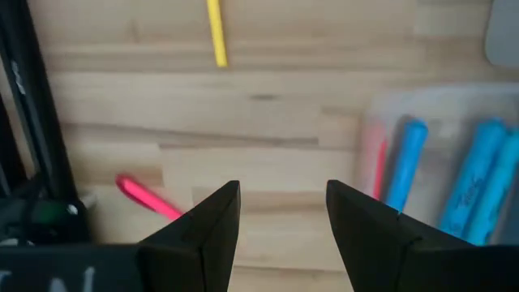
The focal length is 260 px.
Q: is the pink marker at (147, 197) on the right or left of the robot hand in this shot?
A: left
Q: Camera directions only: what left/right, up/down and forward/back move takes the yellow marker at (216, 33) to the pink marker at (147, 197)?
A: left by 8.0 centimeters, down by 14.2 centimeters and forward by 5.6 centimeters
